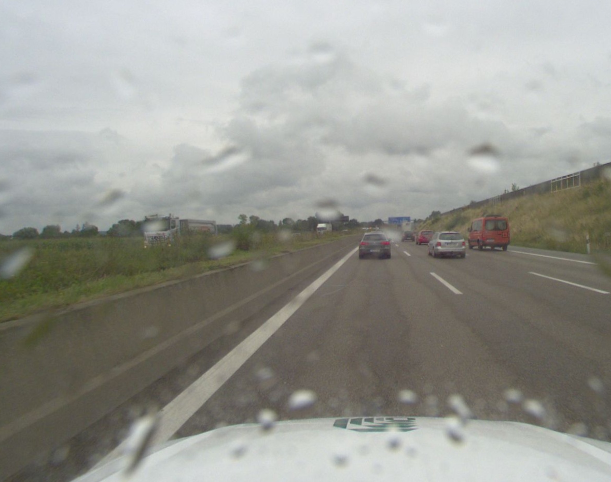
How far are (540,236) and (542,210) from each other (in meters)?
12.3

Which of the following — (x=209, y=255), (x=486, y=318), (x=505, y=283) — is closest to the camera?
(x=486, y=318)

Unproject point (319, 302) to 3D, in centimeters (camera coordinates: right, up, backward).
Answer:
(36, -129, -1069)

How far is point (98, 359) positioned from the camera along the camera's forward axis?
15.2 ft

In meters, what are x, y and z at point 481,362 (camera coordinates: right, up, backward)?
(2.06, -1.38, -5.64)

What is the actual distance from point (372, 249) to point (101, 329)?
21.0 metres

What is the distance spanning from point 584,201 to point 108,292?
169 feet

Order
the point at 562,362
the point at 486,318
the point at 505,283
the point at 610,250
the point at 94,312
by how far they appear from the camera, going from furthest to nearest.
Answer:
the point at 610,250, the point at 505,283, the point at 486,318, the point at 562,362, the point at 94,312

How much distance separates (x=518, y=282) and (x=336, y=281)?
5.33 m

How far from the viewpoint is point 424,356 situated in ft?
19.5

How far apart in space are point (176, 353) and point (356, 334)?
2.62m

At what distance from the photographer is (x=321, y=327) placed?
8.16 m

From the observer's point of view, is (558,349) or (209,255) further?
(209,255)

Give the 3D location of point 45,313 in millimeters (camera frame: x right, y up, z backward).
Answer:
(-1969, -546, -4215)

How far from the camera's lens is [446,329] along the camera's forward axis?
24.7 feet

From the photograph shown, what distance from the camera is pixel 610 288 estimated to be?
11952 millimetres

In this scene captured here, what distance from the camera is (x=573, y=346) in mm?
6094

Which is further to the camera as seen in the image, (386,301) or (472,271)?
(472,271)

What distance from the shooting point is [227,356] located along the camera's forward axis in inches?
251

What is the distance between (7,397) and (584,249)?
3421 cm

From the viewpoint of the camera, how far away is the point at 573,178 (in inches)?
2372

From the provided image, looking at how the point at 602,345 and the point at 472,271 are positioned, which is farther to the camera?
the point at 472,271

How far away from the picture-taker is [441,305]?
32.5 ft
